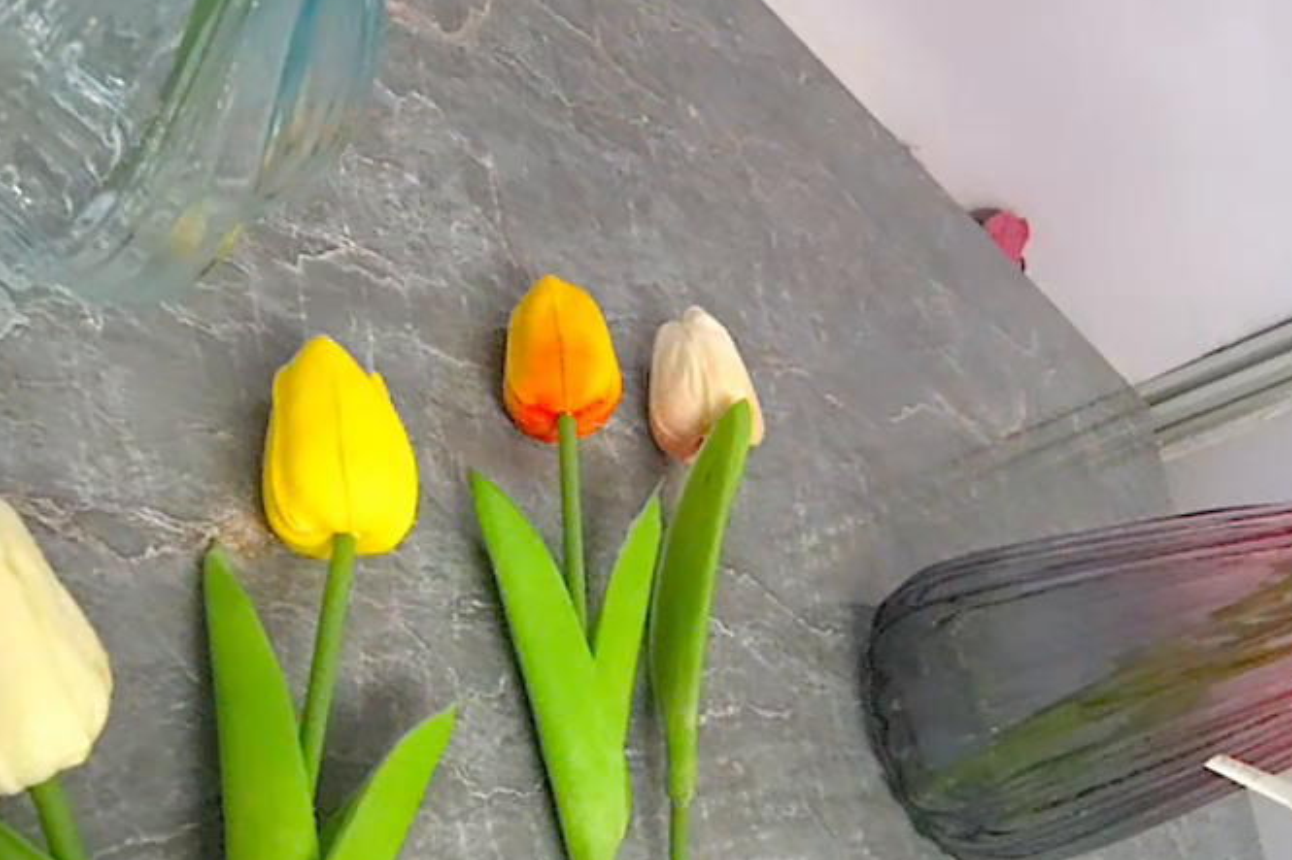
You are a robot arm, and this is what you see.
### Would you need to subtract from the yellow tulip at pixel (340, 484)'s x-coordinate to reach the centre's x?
No.

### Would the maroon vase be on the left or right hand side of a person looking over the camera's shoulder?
Right.

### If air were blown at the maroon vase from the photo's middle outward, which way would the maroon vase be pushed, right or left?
Right.

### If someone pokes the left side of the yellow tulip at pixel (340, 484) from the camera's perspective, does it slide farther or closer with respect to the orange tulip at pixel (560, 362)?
Closer.

